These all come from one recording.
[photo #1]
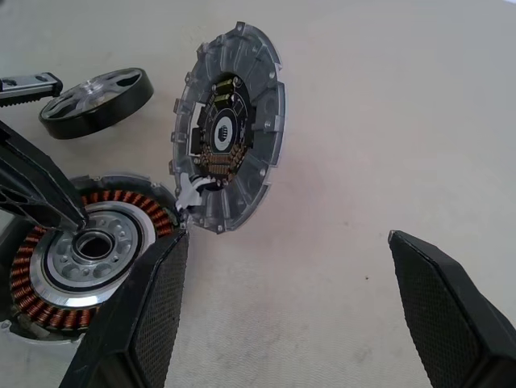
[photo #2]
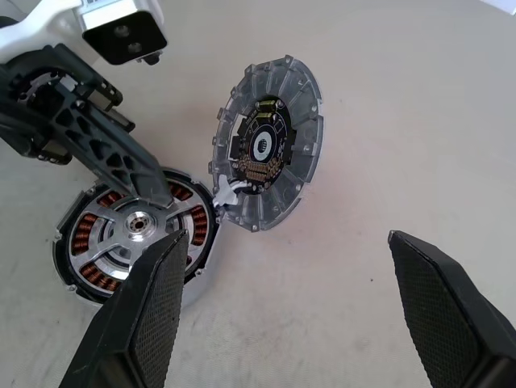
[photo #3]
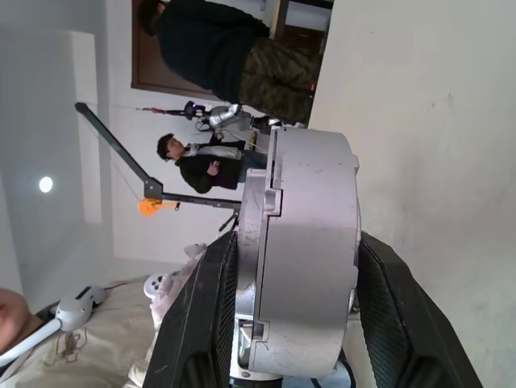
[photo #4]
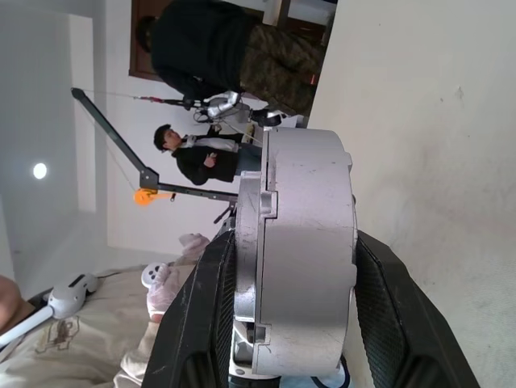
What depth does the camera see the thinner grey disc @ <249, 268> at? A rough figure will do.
9 cm.

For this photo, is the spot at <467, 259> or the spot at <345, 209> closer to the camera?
The spot at <345, 209>.

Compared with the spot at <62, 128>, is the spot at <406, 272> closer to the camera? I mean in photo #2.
Yes.

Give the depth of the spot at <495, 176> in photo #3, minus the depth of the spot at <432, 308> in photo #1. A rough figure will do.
9 cm.

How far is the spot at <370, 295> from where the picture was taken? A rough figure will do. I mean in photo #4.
8 cm.

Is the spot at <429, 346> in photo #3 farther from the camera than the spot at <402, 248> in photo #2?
No.

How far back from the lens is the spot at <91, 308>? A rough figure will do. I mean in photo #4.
79 cm.

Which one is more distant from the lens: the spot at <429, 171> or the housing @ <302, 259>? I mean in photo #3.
The spot at <429, 171>.

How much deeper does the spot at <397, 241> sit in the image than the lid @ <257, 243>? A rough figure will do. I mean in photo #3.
16 cm.

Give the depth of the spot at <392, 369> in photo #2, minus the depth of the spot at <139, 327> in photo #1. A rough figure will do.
6 cm.

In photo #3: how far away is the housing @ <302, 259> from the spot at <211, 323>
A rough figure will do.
3 cm.

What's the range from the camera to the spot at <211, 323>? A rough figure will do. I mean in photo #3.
6 cm.

